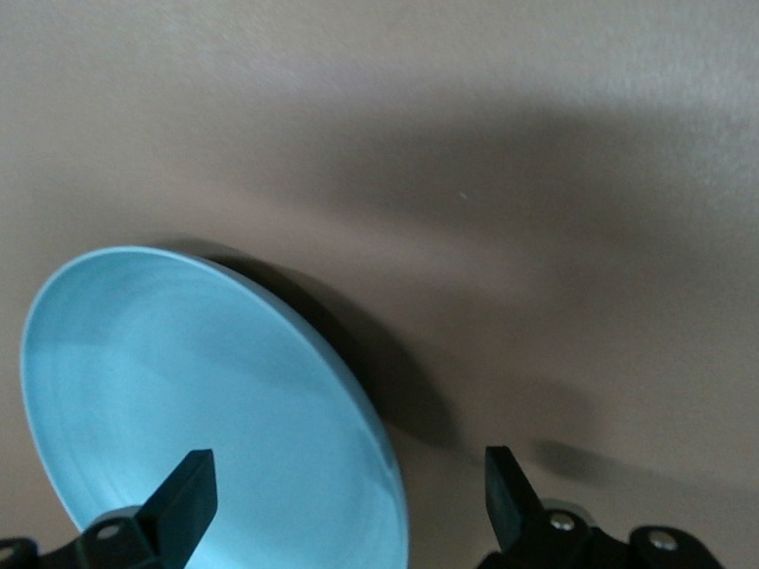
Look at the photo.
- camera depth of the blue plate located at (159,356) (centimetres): 21
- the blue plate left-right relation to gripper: left
